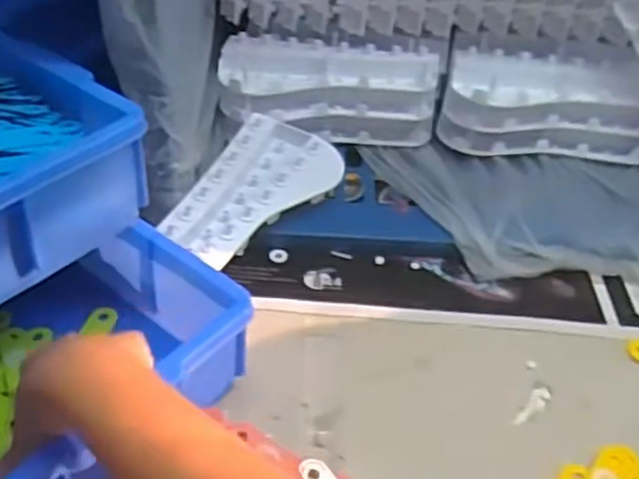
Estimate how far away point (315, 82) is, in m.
0.720
